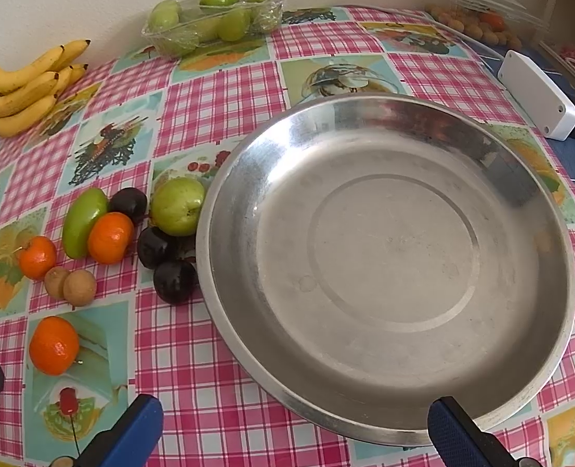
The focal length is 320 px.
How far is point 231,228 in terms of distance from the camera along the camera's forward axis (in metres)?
0.193

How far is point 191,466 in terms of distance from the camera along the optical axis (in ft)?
0.450

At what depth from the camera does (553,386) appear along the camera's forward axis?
132 millimetres

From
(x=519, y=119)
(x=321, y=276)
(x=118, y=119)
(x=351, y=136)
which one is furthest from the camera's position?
(x=118, y=119)

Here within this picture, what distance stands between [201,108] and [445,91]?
0.809 ft

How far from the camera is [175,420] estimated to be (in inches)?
6.02

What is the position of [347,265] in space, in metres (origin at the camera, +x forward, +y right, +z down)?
(0.193, 0.037, 0.019)

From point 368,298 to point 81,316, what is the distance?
20.3cm

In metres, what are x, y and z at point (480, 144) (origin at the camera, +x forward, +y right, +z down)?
(0.208, 0.145, -0.077)

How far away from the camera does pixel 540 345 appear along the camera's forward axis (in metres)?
0.129

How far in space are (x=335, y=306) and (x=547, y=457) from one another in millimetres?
173

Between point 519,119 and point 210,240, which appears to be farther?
point 519,119

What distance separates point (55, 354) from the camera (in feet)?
0.511

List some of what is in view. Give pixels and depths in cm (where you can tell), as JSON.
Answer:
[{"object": "empty steel plate", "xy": [391, 259], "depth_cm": 19.1}, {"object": "white box", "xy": [539, 93]}]

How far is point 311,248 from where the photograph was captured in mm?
201

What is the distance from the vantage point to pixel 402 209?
21.0 cm

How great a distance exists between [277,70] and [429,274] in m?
0.263

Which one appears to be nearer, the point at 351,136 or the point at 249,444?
the point at 249,444
